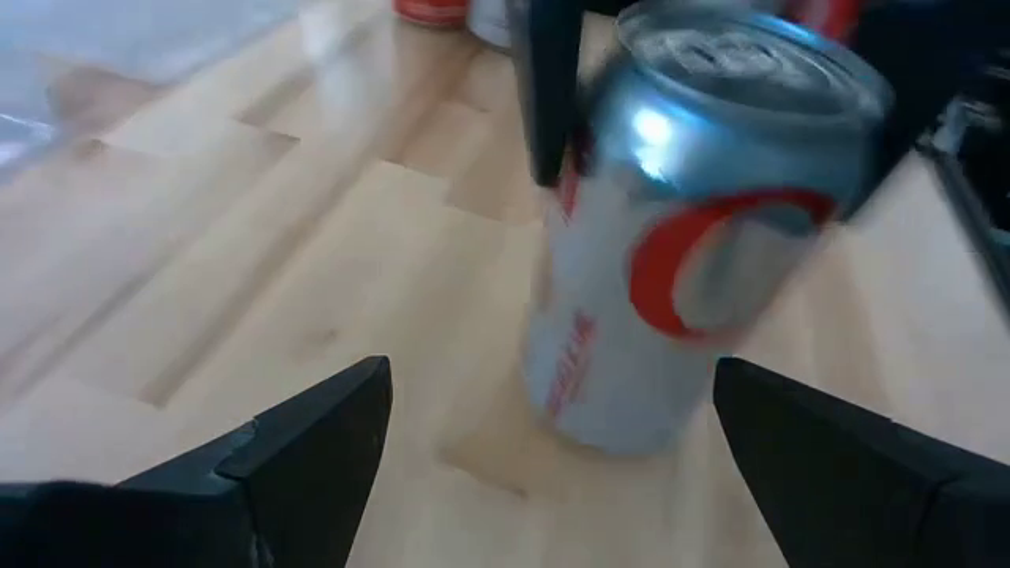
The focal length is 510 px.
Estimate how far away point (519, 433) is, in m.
0.175
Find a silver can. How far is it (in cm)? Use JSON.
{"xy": [717, 166], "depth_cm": 9.2}
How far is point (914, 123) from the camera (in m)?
0.111
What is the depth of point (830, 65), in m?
0.106
